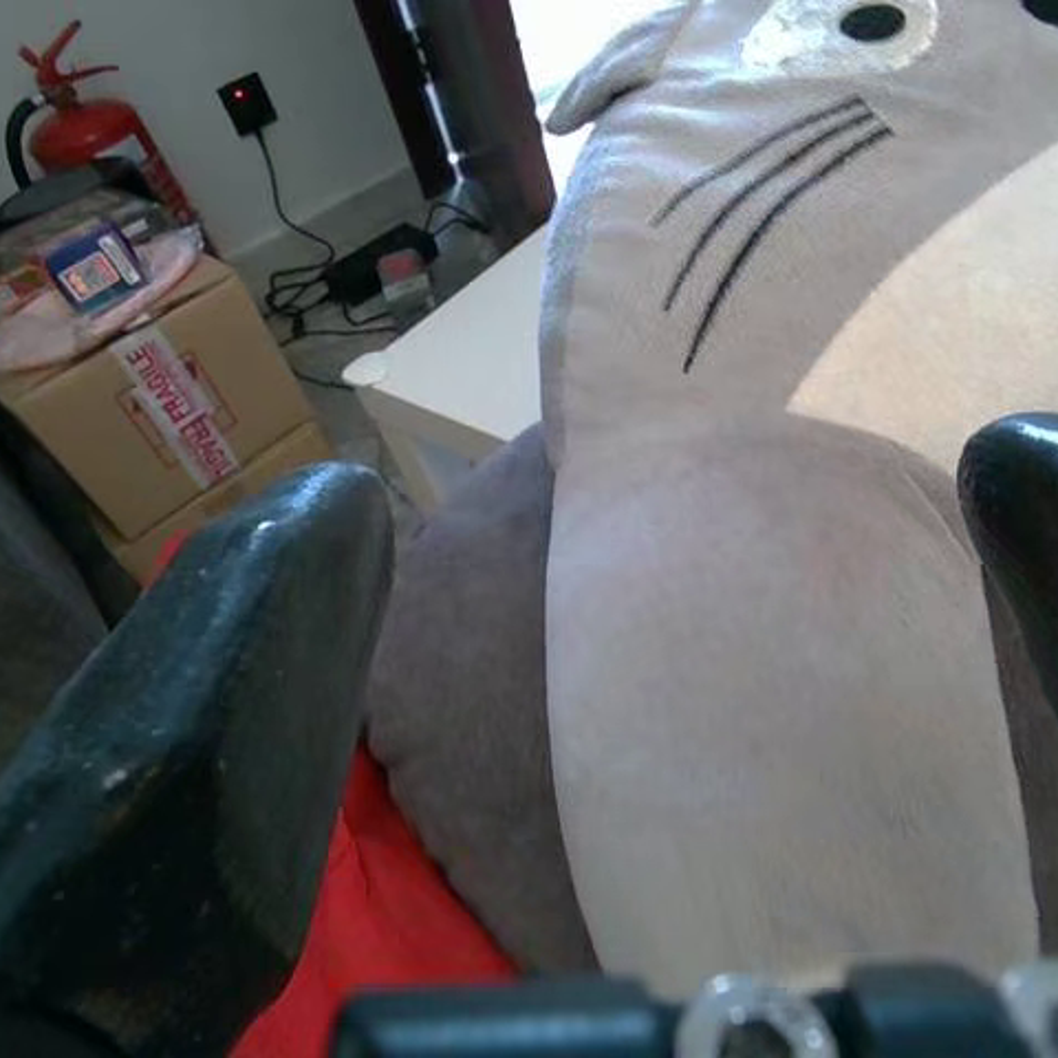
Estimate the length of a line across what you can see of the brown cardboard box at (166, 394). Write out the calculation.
Real span: about 23.2 cm
Edge pixels: (59, 459), (268, 333)
Span in pixels = sqrt((268 - 59)^2 + (459 - 333)^2) = 244 px
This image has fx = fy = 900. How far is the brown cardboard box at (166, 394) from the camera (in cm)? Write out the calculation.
Distance from the camera = focal length * real span / span in pixels = 900 * 23.2 / 244 = 85.6 cm
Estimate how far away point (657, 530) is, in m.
0.231
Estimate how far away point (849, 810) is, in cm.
17.6
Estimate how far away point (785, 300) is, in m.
0.244
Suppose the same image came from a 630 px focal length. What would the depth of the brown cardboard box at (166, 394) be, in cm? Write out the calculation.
Distance from the camera = focal length * real span / span in pixels = 630 * 23.2 / 244 = 59.9 cm
